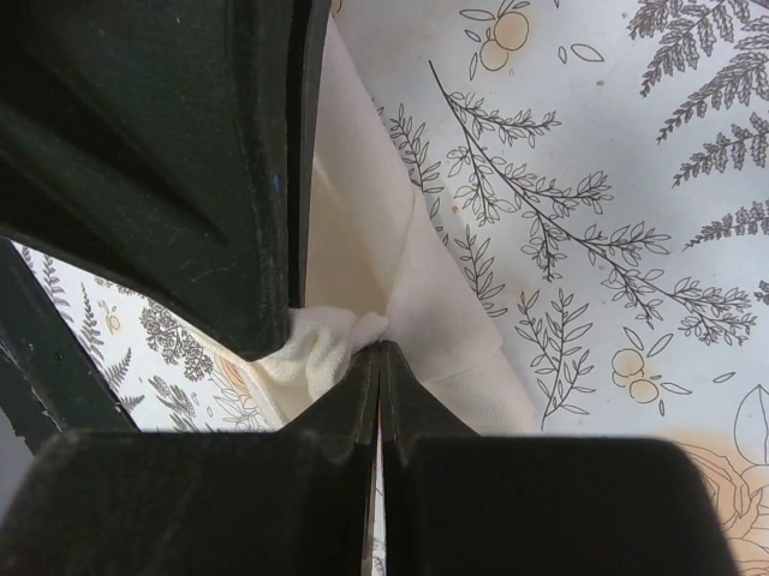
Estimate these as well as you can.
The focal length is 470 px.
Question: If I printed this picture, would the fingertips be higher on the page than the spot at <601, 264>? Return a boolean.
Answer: false

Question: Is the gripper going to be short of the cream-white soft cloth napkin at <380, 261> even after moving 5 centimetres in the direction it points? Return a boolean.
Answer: false

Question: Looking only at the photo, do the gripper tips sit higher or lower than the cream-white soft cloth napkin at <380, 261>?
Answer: lower

